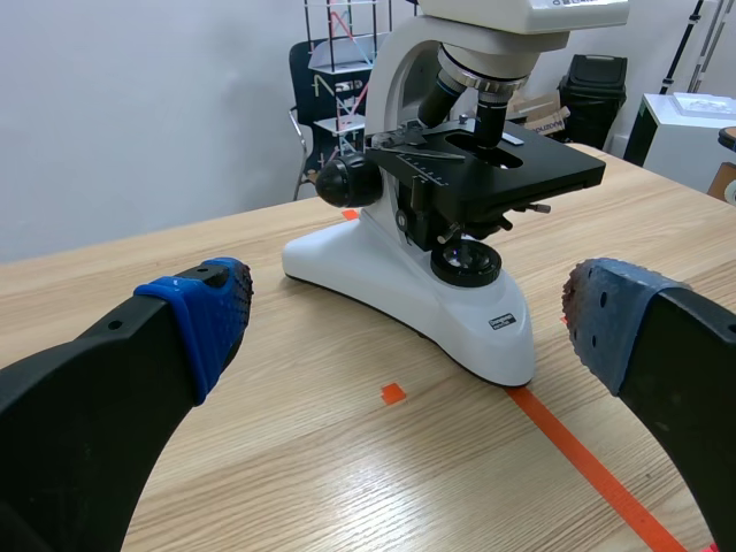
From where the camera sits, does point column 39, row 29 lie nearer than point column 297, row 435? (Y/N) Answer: N.
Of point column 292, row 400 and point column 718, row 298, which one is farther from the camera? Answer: Point column 718, row 298.
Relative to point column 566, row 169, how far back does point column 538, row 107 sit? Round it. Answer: About 183 centimeters.
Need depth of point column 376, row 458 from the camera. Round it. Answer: About 35 centimeters.
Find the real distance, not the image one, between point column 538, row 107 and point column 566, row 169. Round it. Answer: About 209 centimeters.
